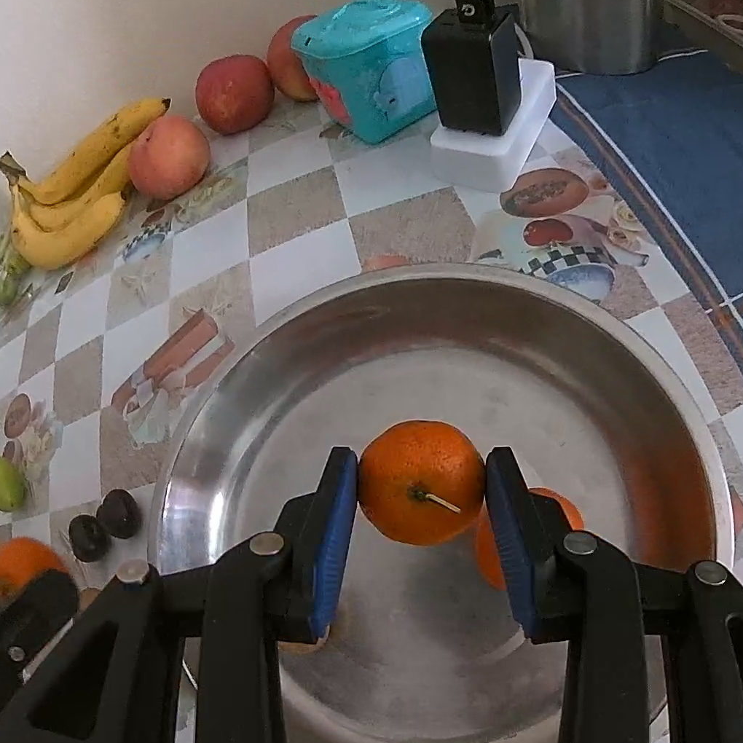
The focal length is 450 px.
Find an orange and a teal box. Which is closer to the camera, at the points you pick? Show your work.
Orange: at (420, 474), depth ≈ 11.3 cm
Teal box: at (360, 53), depth ≈ 22.3 cm
Depths: 11.3 < 22.3
Closer: orange
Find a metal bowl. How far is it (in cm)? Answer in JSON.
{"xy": [425, 688], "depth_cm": 14.2}
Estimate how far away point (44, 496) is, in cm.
22.3
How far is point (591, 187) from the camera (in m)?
0.234
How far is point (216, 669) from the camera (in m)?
0.047
